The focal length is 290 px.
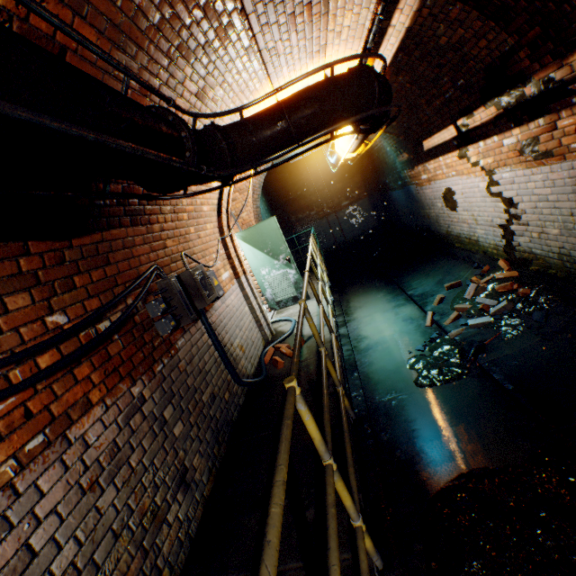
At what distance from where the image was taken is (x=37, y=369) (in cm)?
164

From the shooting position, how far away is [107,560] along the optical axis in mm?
1662

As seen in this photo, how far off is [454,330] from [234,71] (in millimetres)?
4889

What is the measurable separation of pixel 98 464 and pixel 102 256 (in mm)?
1475

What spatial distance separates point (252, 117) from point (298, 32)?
1.29 meters

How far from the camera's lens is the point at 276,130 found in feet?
9.13

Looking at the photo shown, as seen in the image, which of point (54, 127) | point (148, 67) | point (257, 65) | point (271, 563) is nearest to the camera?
point (271, 563)

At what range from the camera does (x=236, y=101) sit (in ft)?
13.1

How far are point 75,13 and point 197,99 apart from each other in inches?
65.5

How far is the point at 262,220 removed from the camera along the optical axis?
357 inches

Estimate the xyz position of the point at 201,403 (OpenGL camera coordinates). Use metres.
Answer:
(-0.90, -1.20, -3.00)

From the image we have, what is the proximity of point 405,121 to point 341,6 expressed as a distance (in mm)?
3557

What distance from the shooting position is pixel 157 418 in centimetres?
238

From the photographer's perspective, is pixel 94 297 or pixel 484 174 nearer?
pixel 94 297

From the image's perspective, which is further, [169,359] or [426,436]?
[426,436]

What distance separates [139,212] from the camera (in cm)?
278

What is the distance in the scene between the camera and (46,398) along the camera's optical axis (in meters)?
1.64

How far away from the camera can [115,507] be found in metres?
1.81

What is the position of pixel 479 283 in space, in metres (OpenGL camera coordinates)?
(3.59, 0.09, -5.41)

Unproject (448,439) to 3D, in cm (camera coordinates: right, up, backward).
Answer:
(182, -172, -327)

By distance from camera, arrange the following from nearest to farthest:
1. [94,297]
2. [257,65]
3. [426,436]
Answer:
[94,297] < [426,436] < [257,65]

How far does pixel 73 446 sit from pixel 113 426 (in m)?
0.30

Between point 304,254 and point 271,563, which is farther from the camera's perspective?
point 304,254
